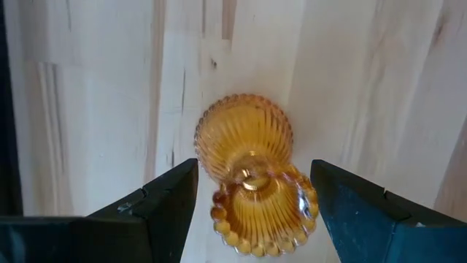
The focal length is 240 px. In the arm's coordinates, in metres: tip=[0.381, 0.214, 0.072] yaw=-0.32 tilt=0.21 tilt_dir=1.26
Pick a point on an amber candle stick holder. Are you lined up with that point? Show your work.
Amber candle stick holder: at (265, 201)
Spot straight below the gripper: (256, 174)
Gap right in the picture ≈ 0.002 m
Gap up in the picture ≈ -0.007 m
Picture right, in the arm's axes = (cos(yaw), sin(yaw)) = (cos(-0.32), sin(-0.32)) = (0.949, -0.315)
Picture up, in the arm's axes = (-sin(yaw), cos(yaw)) = (0.315, 0.949)
Move = gap right × picture right + gap up × picture up = 0.002 × (0.949, -0.315) + (-0.007) × (0.315, 0.949) = (0.000, -0.007) m
New position = tip + move = (0.381, 0.214) + (0.000, -0.007) = (0.381, 0.207) m
Distance to move = √(0.000² + (-0.007)²) = 0.007 m
Lined up (within 0.02 m)? 0.007 < 0.02, so yes
